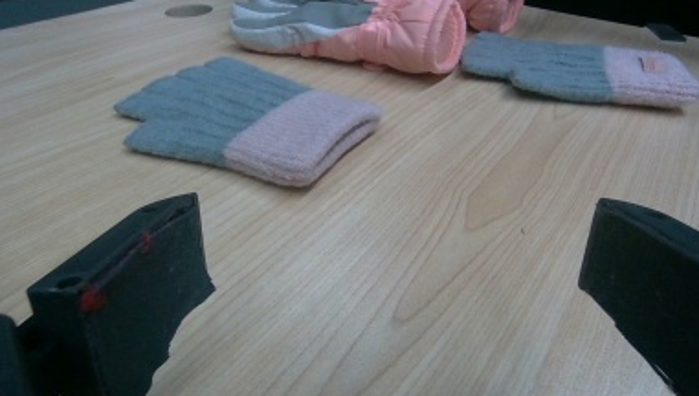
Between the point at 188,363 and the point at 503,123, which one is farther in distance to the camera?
the point at 503,123

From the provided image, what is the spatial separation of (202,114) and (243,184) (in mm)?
65

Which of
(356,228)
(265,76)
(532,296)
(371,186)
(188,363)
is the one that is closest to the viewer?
(188,363)

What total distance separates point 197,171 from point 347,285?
109 millimetres

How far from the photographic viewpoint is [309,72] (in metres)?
0.309

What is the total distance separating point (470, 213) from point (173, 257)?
0.141 meters

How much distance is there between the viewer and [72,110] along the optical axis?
0.865 ft

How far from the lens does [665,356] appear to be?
2.79 inches

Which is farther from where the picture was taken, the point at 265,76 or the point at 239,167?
the point at 265,76

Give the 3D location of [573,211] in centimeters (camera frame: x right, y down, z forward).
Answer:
(10.7, 0.7, 18.8)

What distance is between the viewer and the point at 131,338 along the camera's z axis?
6.8 centimetres

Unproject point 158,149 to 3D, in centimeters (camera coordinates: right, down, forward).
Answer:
(-10.4, -2.7, 21.9)

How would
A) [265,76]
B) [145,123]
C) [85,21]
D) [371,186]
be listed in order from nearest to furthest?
1. [371,186]
2. [145,123]
3. [265,76]
4. [85,21]

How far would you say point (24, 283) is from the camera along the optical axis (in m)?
0.156

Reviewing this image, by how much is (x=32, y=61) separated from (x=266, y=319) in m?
0.334

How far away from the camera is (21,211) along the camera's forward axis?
0.188 meters

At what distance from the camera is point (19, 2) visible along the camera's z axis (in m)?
1.244

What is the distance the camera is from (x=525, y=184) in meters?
0.204

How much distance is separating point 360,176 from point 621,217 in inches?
5.47

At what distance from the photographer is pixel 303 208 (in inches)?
7.48

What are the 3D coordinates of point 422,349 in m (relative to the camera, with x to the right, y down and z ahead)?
(0.025, 0.052, 0.136)

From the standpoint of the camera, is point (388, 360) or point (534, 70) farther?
point (534, 70)

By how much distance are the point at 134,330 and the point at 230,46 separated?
0.331 m
